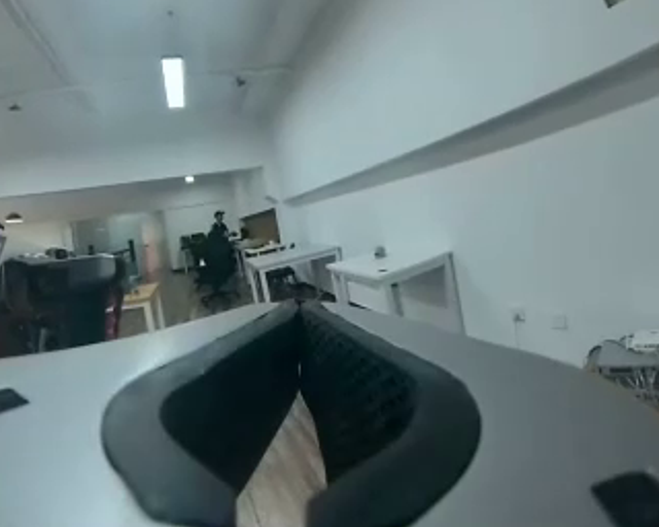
point (351,136) z-depth: 263 centimetres.
farthest of point (503,112) and point (186,305): Point (186,305).
depth to point (548,120): 125 centimetres.
point (252,141) observed depth: 493 centimetres.
point (283,225) distance from viewpoint: 546 centimetres.
